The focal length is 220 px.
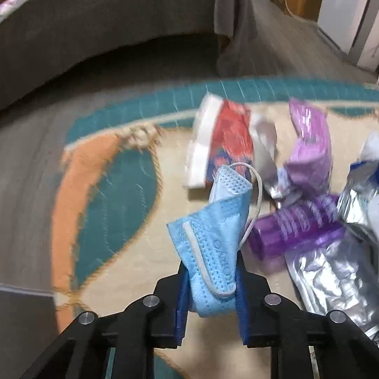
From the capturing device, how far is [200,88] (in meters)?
0.235

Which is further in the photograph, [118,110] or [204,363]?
[118,110]

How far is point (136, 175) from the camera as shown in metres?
0.199

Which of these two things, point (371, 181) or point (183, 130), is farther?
point (183, 130)

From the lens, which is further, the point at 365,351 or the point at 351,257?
the point at 351,257

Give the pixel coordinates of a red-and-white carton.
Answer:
[222, 143]

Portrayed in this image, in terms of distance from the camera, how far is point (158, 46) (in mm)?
774

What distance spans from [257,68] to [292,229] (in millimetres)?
699

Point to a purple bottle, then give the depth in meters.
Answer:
[293,227], 0.135 meters

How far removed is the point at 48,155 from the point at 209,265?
665 millimetres

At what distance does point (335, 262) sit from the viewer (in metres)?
0.129

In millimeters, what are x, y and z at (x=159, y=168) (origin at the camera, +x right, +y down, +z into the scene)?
(-28, -20, 200)

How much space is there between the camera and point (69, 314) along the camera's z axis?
0.472ft

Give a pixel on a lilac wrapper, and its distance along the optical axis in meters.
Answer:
[311, 143], 0.175 meters

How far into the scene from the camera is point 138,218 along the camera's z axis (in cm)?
18.1

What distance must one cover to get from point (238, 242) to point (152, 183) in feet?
0.375

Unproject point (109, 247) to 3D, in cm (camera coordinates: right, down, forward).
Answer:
(-6.9, 4.7, 17.0)

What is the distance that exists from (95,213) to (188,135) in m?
0.117

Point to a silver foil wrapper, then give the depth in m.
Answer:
(339,283), 0.118 m

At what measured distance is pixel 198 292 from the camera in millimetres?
89

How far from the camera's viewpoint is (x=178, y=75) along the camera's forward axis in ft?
2.115

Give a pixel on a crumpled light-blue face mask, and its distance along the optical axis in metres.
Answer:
(209, 234), 0.098 metres
